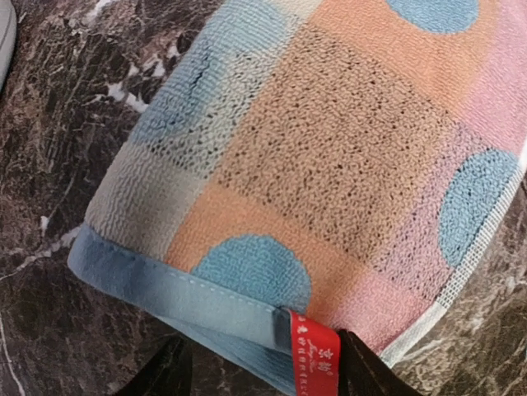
Query: Output the position of the small red tag relative to the camera: x, y, z in cm, axes x right, y down, z forward.
Result: 1.9, 4.5, 8.1
